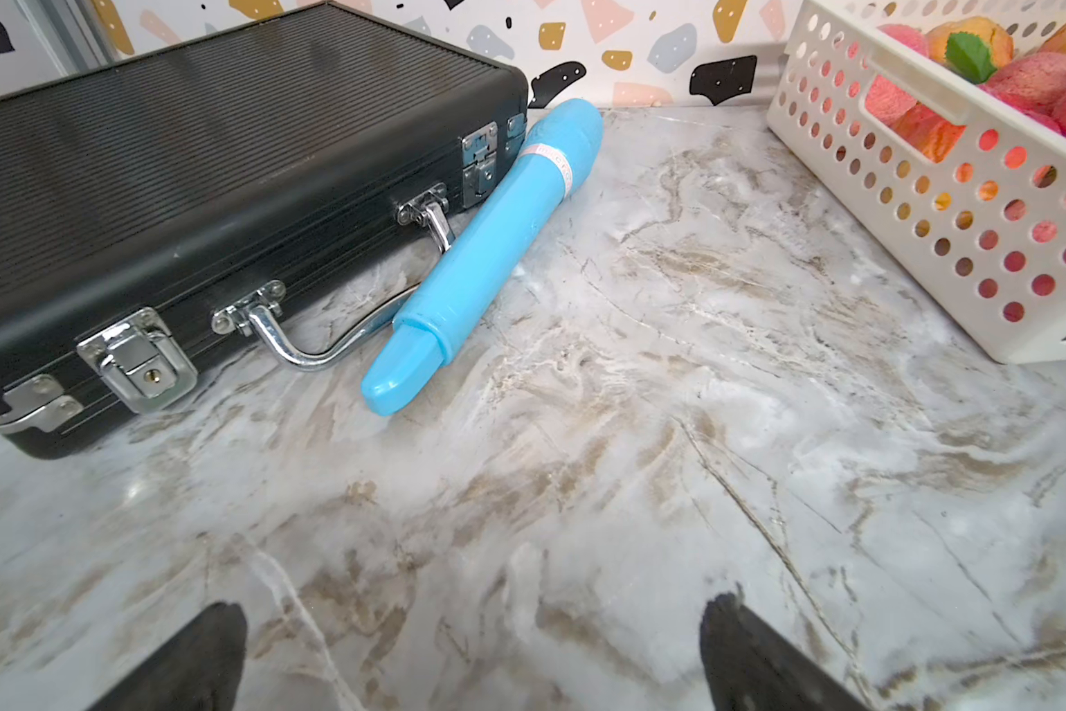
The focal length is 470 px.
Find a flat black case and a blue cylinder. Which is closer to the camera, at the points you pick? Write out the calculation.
Flat black case: pixel (176, 199), depth: about 19.5 cm
Blue cylinder: pixel (485, 250), depth: about 22.6 cm
Compare the depths: 19.5 < 22.6
Closer: flat black case
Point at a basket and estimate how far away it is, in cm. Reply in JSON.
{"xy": [938, 213], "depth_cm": 23.7}
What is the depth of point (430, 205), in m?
0.247
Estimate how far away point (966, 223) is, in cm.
22.8
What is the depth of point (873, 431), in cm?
20.0
